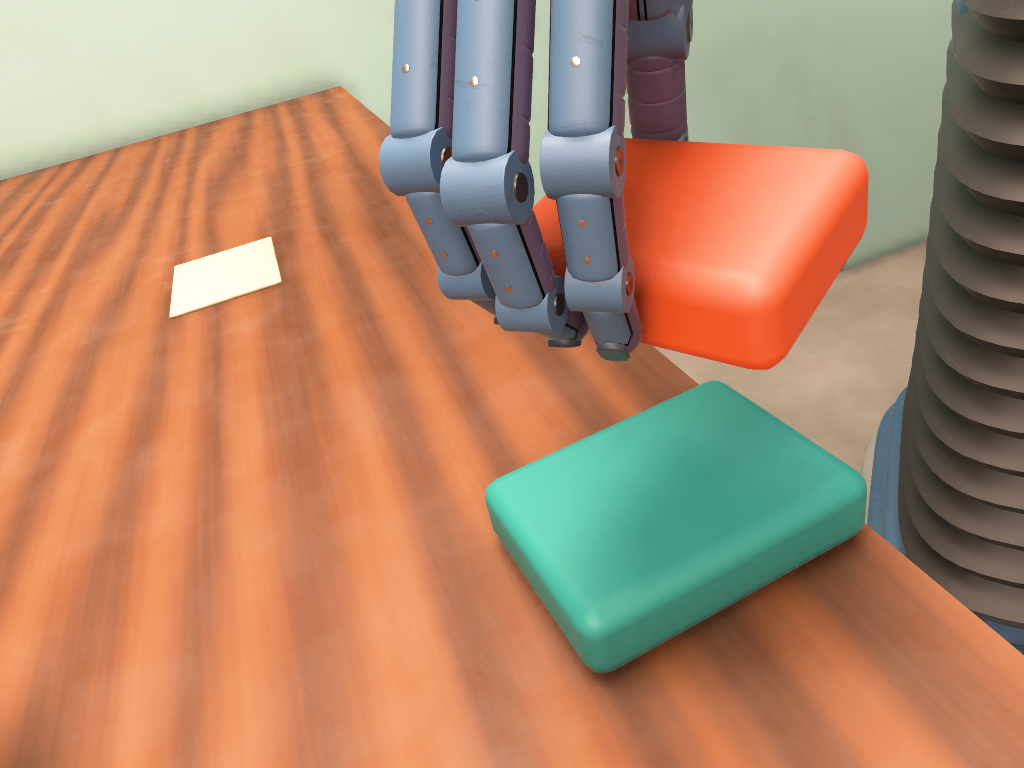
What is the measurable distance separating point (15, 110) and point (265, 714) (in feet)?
4.179

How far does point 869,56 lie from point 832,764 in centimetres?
182.7

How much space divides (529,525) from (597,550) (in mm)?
29

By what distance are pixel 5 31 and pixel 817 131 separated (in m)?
1.575

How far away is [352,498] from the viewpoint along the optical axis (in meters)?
0.359

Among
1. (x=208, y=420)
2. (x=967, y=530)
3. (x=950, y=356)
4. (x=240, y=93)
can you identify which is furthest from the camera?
(x=240, y=93)

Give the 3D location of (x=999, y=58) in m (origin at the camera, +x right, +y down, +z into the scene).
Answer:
(0.370, -0.247, 0.571)

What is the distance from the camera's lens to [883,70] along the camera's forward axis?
170.8 centimetres

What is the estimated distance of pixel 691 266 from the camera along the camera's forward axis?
18.8cm

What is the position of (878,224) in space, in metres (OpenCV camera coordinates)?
(0.931, -0.405, 1.914)

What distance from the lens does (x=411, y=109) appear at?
0.175 meters

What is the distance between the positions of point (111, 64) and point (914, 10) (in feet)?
5.337

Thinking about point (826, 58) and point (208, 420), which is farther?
point (826, 58)

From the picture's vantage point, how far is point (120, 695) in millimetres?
287

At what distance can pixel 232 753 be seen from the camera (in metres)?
0.257

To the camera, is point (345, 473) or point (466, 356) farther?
point (466, 356)

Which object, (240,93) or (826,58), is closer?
(240,93)

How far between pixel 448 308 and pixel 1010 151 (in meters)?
0.457

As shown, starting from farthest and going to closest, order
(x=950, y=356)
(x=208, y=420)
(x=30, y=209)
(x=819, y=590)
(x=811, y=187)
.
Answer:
(x=30, y=209), (x=950, y=356), (x=208, y=420), (x=819, y=590), (x=811, y=187)

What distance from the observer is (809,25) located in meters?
1.592

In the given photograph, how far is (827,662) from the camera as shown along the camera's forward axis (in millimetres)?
242

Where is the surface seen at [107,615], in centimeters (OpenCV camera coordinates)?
(-17.5, 10.0, 32.6)

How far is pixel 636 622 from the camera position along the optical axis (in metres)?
0.242
